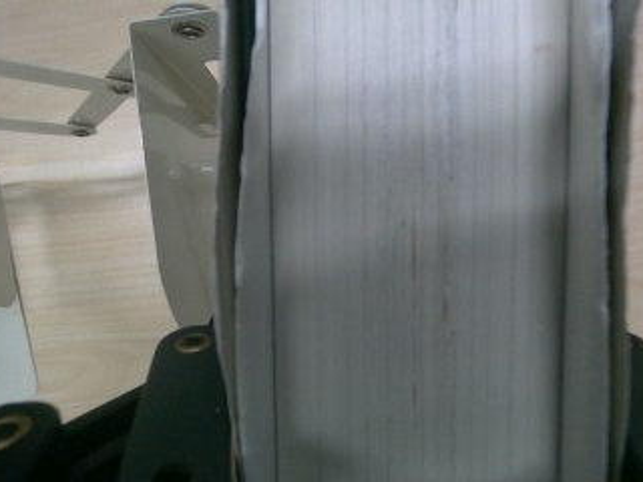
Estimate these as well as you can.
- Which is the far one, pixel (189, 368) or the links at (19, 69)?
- The links at (19, 69)
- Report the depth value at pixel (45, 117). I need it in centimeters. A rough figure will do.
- 27 centimeters
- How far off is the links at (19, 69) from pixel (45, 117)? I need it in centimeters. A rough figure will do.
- 15 centimeters
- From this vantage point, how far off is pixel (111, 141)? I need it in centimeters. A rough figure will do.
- 27 centimeters
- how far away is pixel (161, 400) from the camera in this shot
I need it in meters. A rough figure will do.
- 0.07 meters
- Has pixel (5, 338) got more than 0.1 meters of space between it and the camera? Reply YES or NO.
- YES
